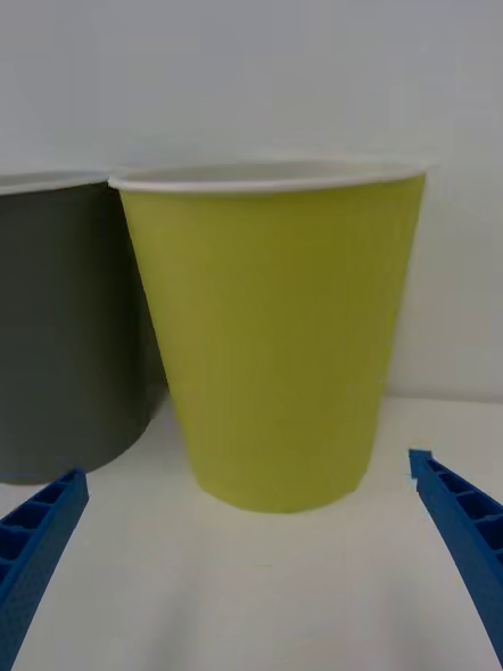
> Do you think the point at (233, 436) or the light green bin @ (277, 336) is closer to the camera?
I'd say the light green bin @ (277, 336).
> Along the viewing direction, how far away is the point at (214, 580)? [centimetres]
Its depth is about 26.9 centimetres.
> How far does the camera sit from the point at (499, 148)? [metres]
The camera is 0.347 metres from the point at (499, 148).
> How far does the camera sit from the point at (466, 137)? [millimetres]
Roughly 349 millimetres.
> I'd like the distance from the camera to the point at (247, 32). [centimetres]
The camera is 35.9 centimetres from the point at (247, 32).
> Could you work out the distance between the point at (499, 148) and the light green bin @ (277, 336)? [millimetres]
roughly 248 millimetres
